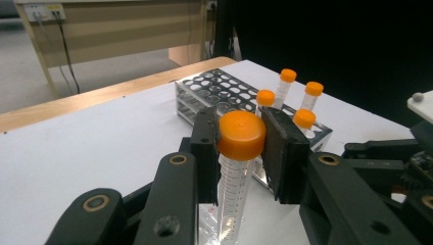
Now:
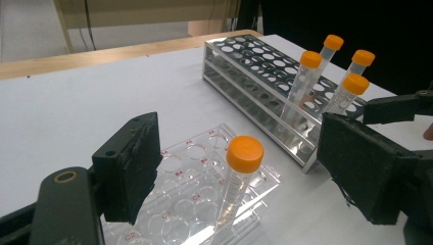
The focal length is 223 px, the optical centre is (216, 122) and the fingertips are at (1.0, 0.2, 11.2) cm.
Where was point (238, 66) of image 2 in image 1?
[206, 104]
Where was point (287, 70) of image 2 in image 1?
[252, 103]
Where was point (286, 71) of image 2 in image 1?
[251, 104]
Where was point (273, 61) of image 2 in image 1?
[239, 94]
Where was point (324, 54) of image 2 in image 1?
[280, 88]
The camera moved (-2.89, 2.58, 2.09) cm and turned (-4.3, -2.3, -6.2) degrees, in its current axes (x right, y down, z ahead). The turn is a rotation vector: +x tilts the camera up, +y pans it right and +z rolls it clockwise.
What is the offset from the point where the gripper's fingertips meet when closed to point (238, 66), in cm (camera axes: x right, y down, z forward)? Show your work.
Same point in image 1: (206, 104)
Lens distortion: small
Without the rotation = (206, 104) rotated by (4.3, 2.3, 6.2) degrees = (218, 87)
Disparity in y = 87 - 66 = 21 px
Pixels from centre = 87 - 122 = -35 px
Depth = (focal length * move down - pixels from centre * move ahead) / disparity = (223 * 2.58 - (-35) * 2.09) / 21 = (575.34 - (-73.15)) / 21 = 648.49 / 21 = 30.9 cm
Right of the camera = (x - centre x) * depth / focal length = (238 - 216) * 30.9 / 223 = 3.0 cm
Down from the camera = (y - centre y) * depth / focal length = (66 - 122) * 30.9 / 223 = -7.8 cm
Offset = (right, down, depth) - fingertips = (3.0, -7.8, 30.9) - (1.0, 0.2, 11.2) = (2.0, -8.0, 19.7) cm
If I closed now, would that point be between the fingertips? no
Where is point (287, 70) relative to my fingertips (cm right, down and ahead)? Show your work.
Same point in image 1: (252, 103)
Lens distortion: small
Without the rotation = (252, 103) rotated by (4.3, 2.3, 6.2) degrees = (264, 90)
Disparity in x = 264 - 287 = -23 px
Pixels from centre = 264 - 216 = 48 px
Depth = (focal length * move right - pixels from centre * move ahead) / disparity = (223 * (-2.89) - 48 * 2.09) / (-23) = (-644.47 - 100.32) / (-23) = -744.79 / (-23) = 32.4 cm
Right of the camera = (x - centre x) * depth / focal length = (287 - 216) * 32.4 / 223 = 10.3 cm
Down from the camera = (y - centre y) * depth / focal length = (70 - 122) * 32.4 / 223 = -7.6 cm
Offset = (right, down, depth) - fingertips = (10.3, -7.6, 32.4) - (1.0, 0.2, 11.2) = (9.3, -7.8, 21.2) cm
If I closed now, would that point be between the fingertips? no
